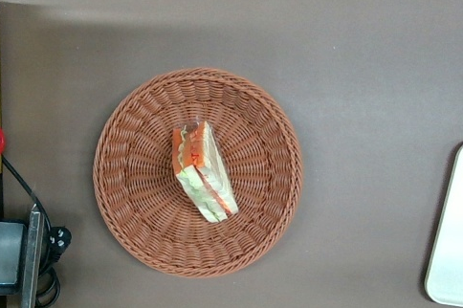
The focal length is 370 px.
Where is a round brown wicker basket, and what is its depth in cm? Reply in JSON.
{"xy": [264, 227], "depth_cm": 54.5}
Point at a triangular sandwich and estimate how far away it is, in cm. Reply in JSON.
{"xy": [206, 170], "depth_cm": 44.6}
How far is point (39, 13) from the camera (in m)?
0.543
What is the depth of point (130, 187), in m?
0.563
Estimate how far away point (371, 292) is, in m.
0.596
